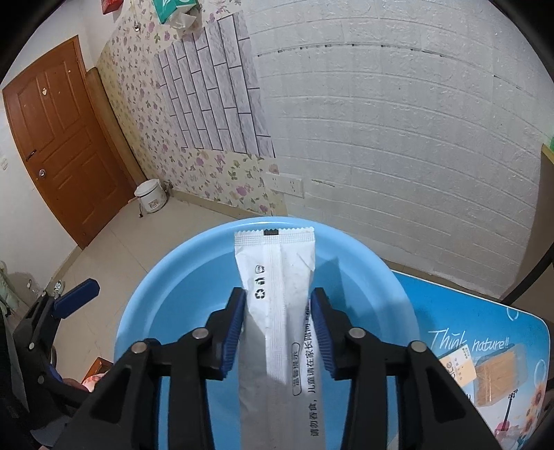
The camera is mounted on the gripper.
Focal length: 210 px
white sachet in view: Yep.
